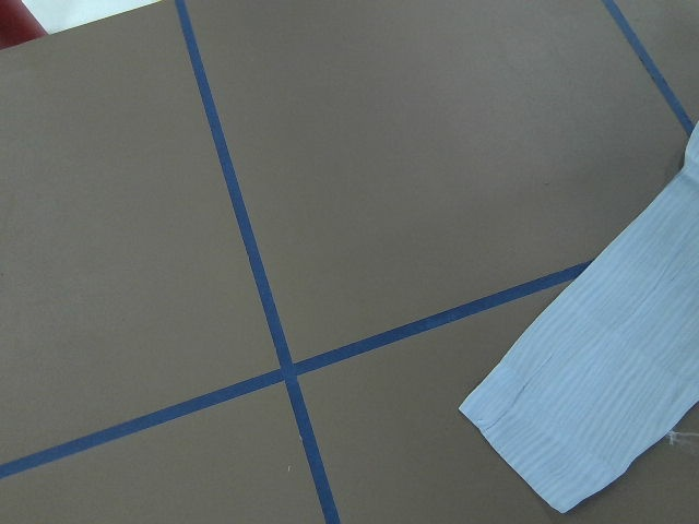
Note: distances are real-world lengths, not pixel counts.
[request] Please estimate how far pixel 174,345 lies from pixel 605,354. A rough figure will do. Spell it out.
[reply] Thirty-four centimetres.
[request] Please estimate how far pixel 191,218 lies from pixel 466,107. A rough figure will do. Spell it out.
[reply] Twenty-seven centimetres.
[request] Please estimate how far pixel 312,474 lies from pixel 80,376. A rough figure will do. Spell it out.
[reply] Twenty centimetres.
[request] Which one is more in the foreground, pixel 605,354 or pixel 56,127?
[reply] Pixel 605,354.
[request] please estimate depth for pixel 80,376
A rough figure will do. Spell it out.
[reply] Forty centimetres.
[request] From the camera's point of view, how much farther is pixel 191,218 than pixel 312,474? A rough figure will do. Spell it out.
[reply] Seven centimetres.
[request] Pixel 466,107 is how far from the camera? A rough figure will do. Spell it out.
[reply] Forty-seven centimetres.
